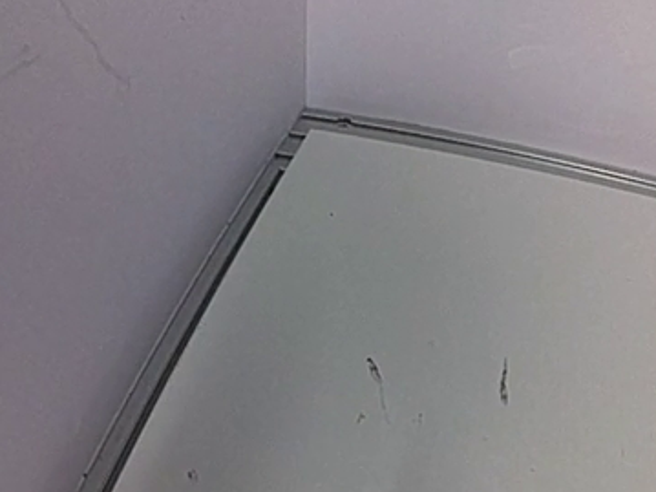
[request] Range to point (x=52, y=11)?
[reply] 19.6 centimeters
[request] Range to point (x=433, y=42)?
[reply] 45.2 centimeters
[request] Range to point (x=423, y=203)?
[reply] 39.8 centimeters
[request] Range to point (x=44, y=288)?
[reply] 22.3 centimeters
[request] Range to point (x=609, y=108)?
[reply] 43.7 centimeters
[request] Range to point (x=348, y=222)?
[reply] 38.3 centimeters
